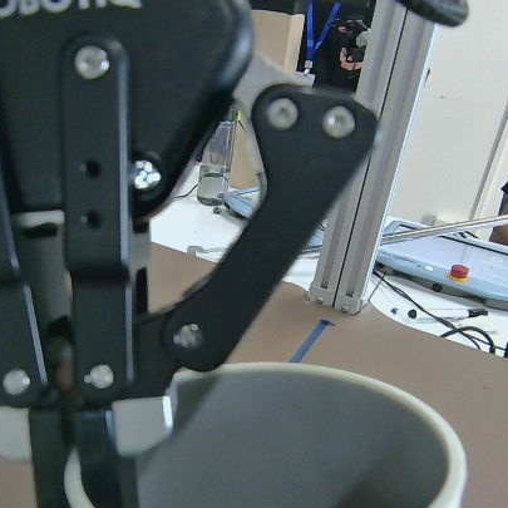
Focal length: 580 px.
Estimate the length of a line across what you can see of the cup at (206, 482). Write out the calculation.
Physical size ~ 7.7 cm
Endpoints: (65, 482), (464, 482)
Size in pixels = 464 - 65 = 399 px
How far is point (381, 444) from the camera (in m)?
0.14
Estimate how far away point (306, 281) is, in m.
1.01
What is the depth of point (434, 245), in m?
1.14
